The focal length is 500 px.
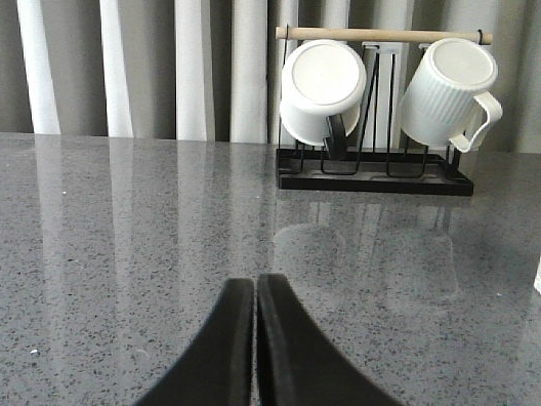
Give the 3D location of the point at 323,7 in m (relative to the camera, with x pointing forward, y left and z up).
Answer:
(0.698, -0.074, 0.274)

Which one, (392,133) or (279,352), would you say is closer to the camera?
(279,352)

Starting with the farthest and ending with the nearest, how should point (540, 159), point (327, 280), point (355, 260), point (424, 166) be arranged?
point (540, 159)
point (424, 166)
point (355, 260)
point (327, 280)

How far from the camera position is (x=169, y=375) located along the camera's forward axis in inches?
2.96

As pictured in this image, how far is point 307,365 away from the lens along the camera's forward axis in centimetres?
7.7

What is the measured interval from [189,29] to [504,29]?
0.465 metres

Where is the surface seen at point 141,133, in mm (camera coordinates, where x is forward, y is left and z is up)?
(766, 197, 106)

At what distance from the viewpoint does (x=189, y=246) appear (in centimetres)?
43.0

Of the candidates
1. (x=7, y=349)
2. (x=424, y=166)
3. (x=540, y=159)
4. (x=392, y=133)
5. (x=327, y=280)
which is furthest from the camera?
(x=540, y=159)

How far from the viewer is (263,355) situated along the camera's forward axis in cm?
9.2

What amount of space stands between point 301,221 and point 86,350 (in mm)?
242

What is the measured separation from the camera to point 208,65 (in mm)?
723

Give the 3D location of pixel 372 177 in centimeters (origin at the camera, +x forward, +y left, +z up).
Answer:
(60.3, -12.2, 3.0)

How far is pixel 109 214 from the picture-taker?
19.22 inches

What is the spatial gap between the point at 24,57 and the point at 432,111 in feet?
1.977

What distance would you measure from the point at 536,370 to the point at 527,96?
58.0 centimetres

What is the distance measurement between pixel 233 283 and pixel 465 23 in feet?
2.332

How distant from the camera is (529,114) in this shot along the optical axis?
77.3cm

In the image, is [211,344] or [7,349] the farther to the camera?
[7,349]

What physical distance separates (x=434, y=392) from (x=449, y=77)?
332 mm

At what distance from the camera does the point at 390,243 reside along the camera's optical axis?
0.452 m

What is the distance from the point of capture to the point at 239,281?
11.1 cm

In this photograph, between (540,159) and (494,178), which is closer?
(494,178)
